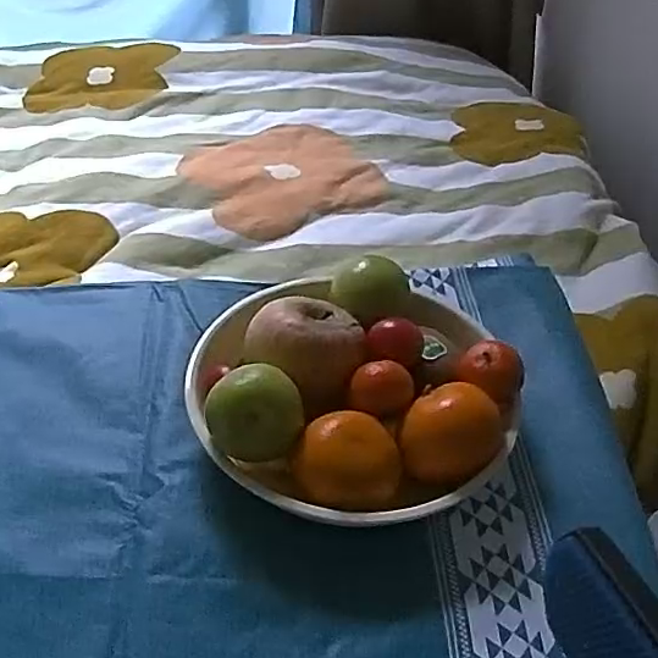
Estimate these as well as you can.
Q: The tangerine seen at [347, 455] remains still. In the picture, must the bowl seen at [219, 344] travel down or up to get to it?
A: down
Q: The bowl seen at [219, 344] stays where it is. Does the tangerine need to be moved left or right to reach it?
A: left
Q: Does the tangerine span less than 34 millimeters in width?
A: no
